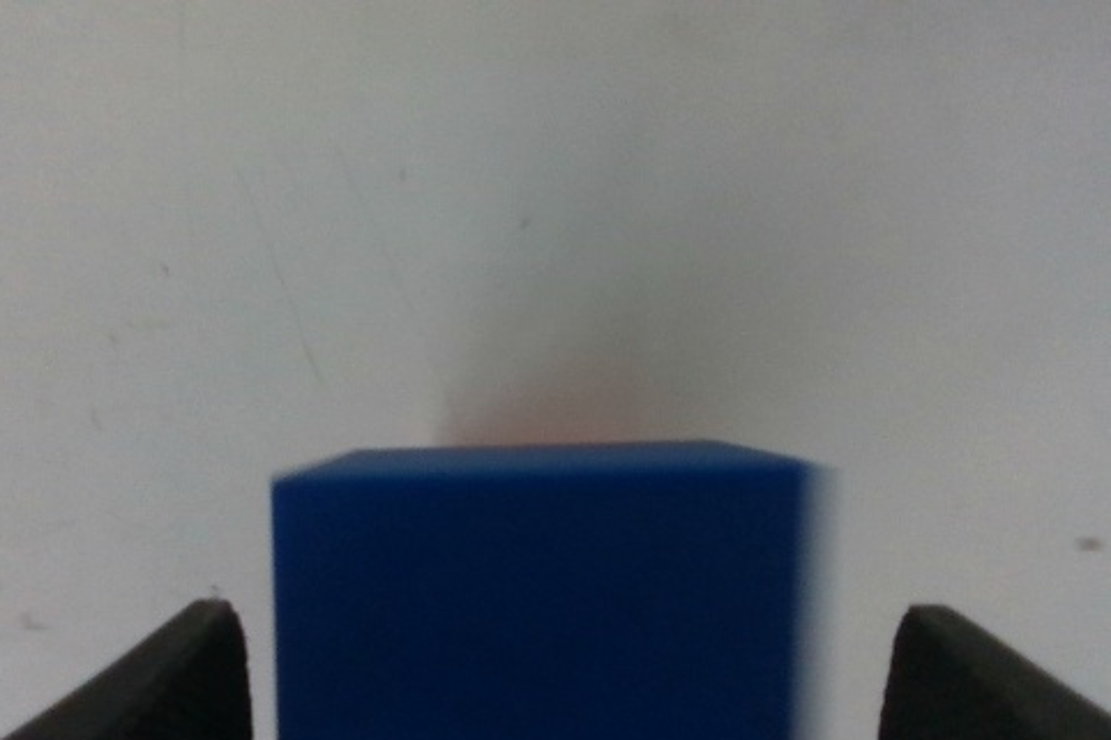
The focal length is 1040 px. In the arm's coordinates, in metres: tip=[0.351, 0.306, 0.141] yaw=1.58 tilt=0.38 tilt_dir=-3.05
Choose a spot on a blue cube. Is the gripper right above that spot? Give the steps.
Blue cube: pixel (545, 635)
Spot straight below the gripper: (557, 647)
Gap right in the image: about -0.002 m
Gap up in the image: about 0.002 m
Image right, in the arm's axes = (cos(yaw), sin(yaw)) = (cos(1.58), sin(1.58)) = (-0.009, 1.000)
Image up, in the arm's axes = (-sin(yaw), cos(yaw)) = (-1.000, -0.009)
Move = gap right * image right + gap up * image up = -0.002 * (-0.009, 1.000) + 0.002 * (-1.000, -0.009) = (-0.002, -0.002) m
Target = tip + move = (0.351, 0.306) + (-0.002, -0.002) = (0.349, 0.304) m
Length of the move = sqrt((-0.002)^2 + (-0.002)^2) = 0.003 m
Lined up (within 0.02 m)? 0.003 < 0.02, so yes
